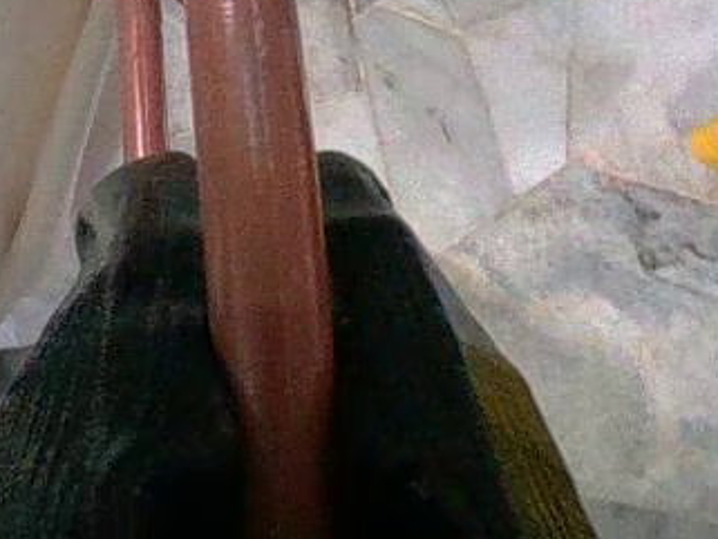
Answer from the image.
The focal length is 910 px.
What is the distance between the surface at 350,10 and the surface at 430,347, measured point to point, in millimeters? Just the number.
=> 841
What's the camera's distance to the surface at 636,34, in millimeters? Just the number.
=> 983
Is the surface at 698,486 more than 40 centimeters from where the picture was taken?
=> Yes
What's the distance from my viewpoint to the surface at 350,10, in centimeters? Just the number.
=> 86.6
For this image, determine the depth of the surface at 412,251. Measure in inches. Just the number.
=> 2.9
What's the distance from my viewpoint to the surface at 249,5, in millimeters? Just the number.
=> 66
